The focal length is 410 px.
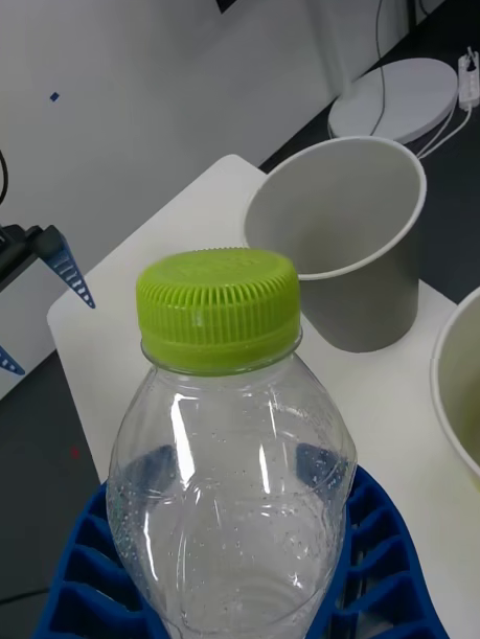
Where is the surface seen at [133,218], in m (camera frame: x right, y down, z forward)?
(-0.483, -0.460, 1.870)

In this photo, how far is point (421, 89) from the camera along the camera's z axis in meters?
1.826

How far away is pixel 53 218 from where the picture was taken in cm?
167.4

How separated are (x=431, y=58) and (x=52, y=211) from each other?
188.9 centimetres

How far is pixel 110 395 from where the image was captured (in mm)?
768

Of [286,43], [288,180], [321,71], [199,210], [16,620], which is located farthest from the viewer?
[321,71]

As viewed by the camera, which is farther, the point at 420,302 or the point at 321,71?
the point at 321,71

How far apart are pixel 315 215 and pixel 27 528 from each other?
1.708m

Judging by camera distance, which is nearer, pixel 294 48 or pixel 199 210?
pixel 199 210

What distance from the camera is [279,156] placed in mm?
2082

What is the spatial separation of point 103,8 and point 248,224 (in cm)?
138.0

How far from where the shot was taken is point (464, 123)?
5.536 ft

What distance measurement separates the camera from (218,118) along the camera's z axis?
6.019 ft

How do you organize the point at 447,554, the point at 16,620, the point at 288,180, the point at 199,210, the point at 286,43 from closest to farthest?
the point at 447,554
the point at 288,180
the point at 199,210
the point at 16,620
the point at 286,43

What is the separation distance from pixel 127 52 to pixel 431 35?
154.7 cm

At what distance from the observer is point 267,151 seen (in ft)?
6.791

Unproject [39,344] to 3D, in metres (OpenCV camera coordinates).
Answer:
(-0.961, 0.120, 1.953)

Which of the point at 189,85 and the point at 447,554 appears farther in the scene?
the point at 189,85

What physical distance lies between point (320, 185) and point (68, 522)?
1.572 meters

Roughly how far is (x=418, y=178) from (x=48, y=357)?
1.993 meters

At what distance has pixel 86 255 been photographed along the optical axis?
1.838 m

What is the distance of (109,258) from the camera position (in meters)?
0.993

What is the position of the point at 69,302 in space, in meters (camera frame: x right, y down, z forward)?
(-0.404, -0.040, 0.971)
